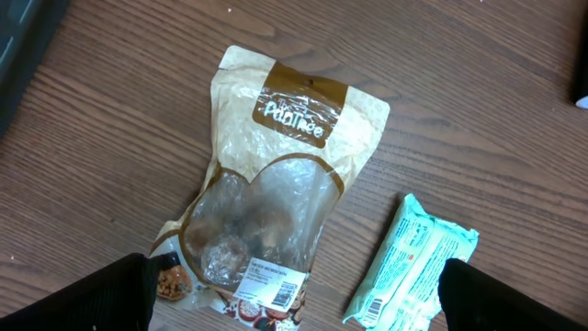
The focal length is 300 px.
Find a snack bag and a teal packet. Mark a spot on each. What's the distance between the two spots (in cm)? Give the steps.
Snack bag: at (299, 124), depth ≈ 25.3 cm
Teal packet: at (395, 304), depth ≈ 26.3 cm
Difference in the image plane ≈ 18.0 cm
Depth difference = 26.3 - 25.3 = 1.0 cm
Total distance = √(difference in the image plane² + depth difference²) = √(18.0² + 1.0²) = 18.0 cm
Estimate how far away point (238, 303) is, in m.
0.238
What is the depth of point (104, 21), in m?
0.258
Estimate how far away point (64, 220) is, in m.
0.257
